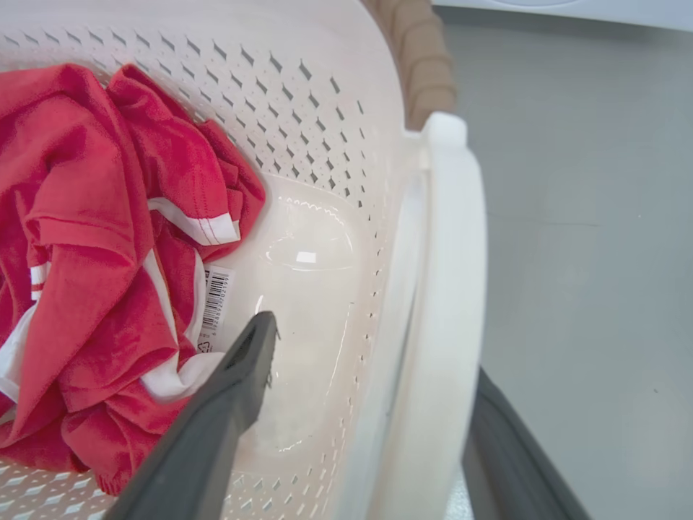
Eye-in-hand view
How far does the spot at pixel (565, 273) lie from the point of view of this shot, in cm?
21 cm
Please tell me the depth of the spot at pixel (239, 271) as seen from the camera. Give it in cm.
21 cm
Kindly provide the distance between the spot at pixel (183, 107) and the spot at pixel (253, 233). Give it in cm.
7 cm
What is the true 3D distance from the spot at pixel (182, 151) to the spot at pixel (226, 170), in cm?
2 cm
Please estimate how far the spot at pixel (164, 209) lies from the spot at pixel (239, 271). Give it in cm.
5 cm
